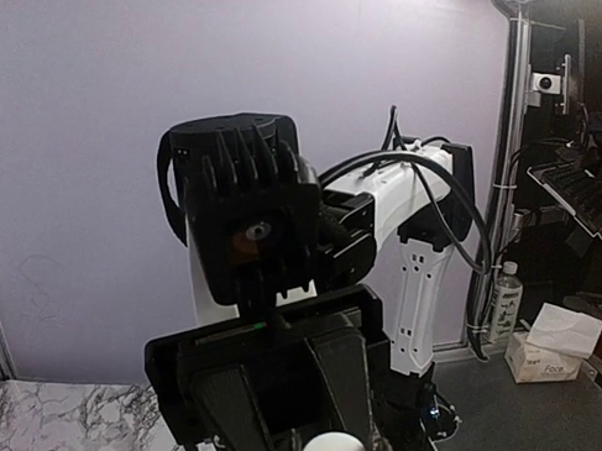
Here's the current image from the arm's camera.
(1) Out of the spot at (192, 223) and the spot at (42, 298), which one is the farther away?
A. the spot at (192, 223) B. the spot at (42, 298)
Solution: B.
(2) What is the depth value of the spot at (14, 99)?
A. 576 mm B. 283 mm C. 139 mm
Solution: A.
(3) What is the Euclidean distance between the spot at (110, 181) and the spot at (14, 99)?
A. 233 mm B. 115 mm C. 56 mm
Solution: A.
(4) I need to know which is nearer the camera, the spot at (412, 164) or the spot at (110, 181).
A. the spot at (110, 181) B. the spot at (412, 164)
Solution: B.
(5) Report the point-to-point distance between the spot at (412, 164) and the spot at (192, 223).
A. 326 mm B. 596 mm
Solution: A.
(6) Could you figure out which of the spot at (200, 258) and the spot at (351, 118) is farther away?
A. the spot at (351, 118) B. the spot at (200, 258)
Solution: A.
